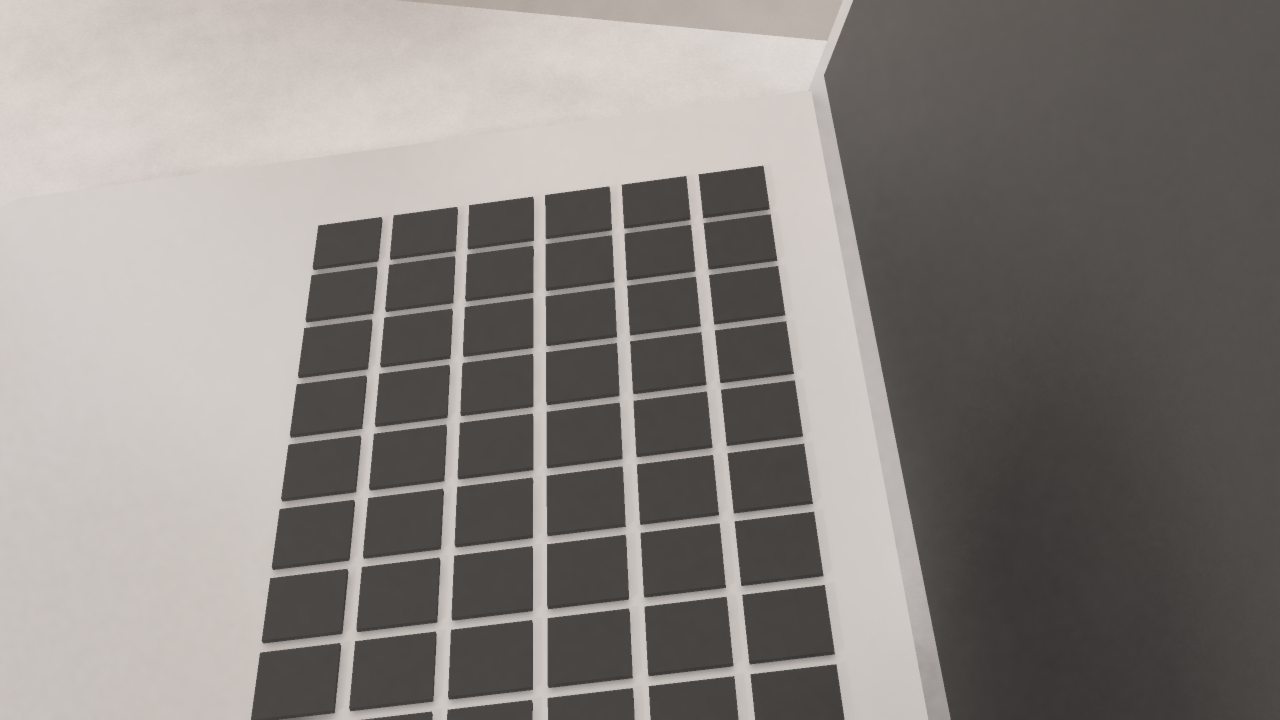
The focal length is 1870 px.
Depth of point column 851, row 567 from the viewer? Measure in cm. Approximately 36.2 cm.
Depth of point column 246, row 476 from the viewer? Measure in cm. Approximately 40.3 cm.
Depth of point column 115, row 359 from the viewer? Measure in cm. Approximately 43.8 cm.
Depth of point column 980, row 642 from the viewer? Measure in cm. Approximately 31.6 cm.
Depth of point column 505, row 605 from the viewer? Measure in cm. Approximately 36.6 cm.
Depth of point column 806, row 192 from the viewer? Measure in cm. Approximately 44.7 cm.
